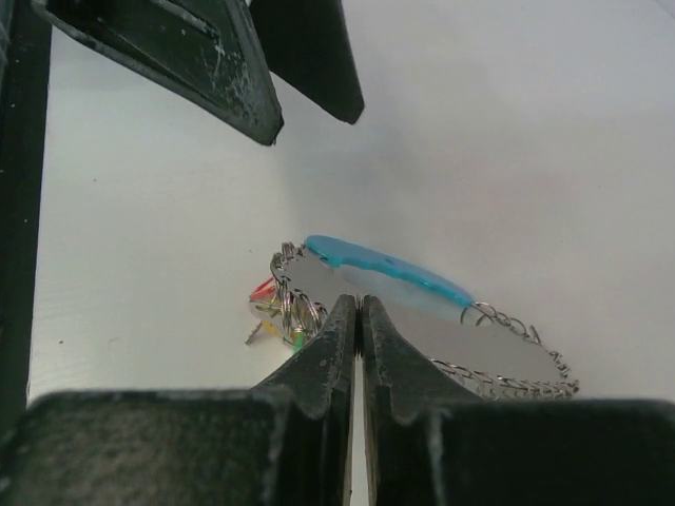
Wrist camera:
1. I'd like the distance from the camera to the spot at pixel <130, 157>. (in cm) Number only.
32.6
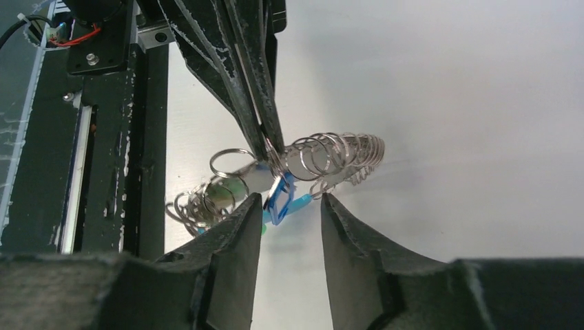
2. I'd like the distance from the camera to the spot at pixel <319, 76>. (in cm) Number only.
34.7
